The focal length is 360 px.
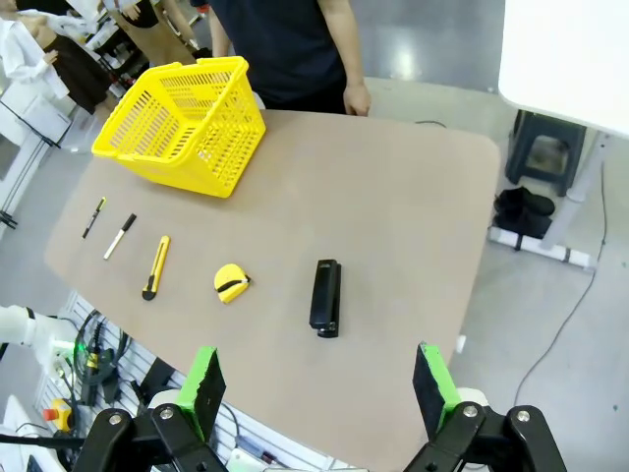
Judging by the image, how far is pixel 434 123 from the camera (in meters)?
1.73

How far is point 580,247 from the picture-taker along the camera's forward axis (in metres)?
1.25

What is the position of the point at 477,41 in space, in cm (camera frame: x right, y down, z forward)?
(104.9, -131.2, 187.6)

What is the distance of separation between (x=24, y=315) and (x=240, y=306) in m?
0.70

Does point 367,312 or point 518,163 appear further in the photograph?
point 518,163

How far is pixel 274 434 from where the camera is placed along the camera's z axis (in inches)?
25.24

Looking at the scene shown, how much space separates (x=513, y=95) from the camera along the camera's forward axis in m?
0.61

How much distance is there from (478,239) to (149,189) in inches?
29.80

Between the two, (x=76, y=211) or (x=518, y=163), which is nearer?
(x=76, y=211)

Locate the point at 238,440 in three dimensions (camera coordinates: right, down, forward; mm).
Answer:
(-157, 401, 649)

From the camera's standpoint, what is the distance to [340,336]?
1.760ft

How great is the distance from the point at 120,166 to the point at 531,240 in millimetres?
1534

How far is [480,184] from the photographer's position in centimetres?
55.6

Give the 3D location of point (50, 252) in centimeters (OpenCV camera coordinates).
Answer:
(-84.8, 2.3, 92.7)

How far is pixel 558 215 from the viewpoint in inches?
40.00

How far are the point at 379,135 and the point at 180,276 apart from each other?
19.12 inches

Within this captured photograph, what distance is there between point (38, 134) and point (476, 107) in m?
4.17

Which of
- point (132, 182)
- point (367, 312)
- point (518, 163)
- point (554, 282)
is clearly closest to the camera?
point (367, 312)

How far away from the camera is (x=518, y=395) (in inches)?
45.05

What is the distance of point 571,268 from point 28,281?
382.0 cm

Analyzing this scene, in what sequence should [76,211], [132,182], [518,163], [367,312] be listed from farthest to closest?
[518,163]
[76,211]
[132,182]
[367,312]

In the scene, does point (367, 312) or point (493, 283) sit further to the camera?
point (493, 283)

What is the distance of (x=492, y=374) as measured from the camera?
1216mm
